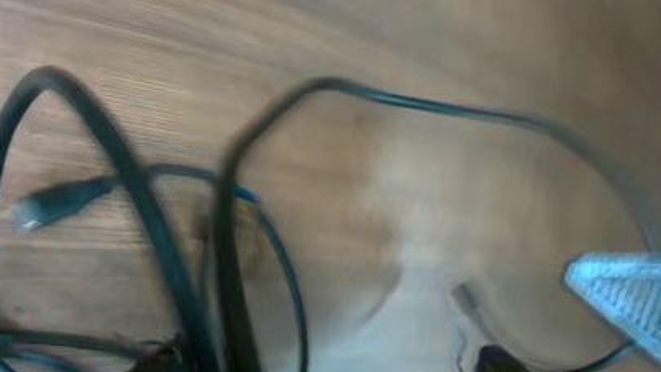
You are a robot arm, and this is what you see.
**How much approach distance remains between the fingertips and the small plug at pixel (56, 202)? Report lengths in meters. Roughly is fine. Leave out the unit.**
0.14

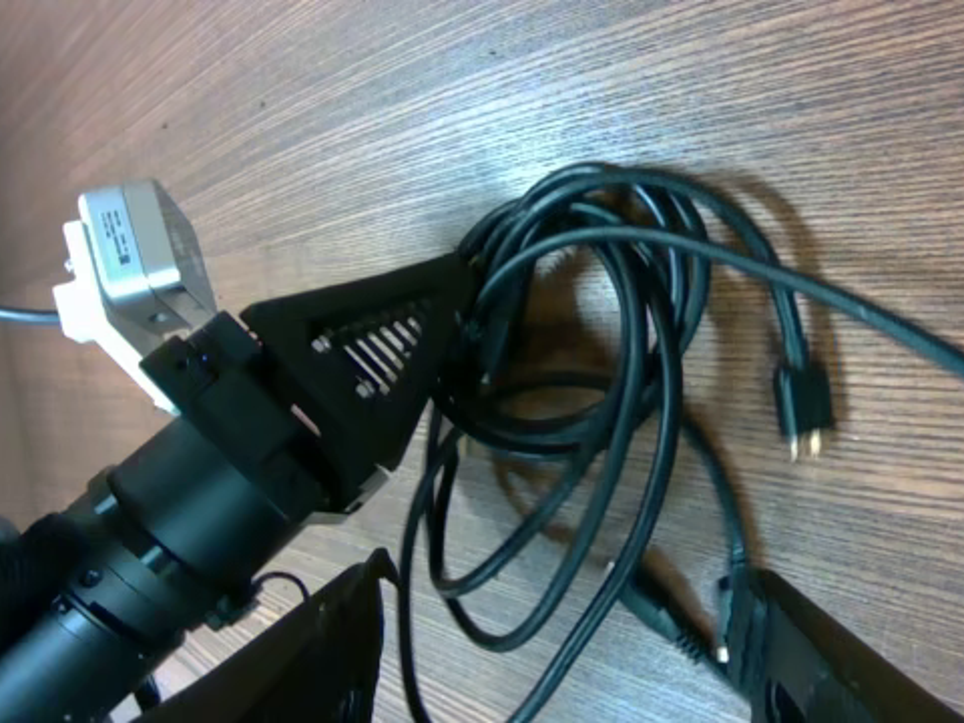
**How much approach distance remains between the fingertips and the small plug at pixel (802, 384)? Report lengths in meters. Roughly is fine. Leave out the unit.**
0.09

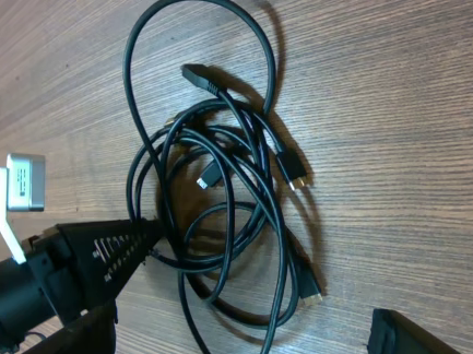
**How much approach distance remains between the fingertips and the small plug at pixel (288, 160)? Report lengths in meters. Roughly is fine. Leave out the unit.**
0.16

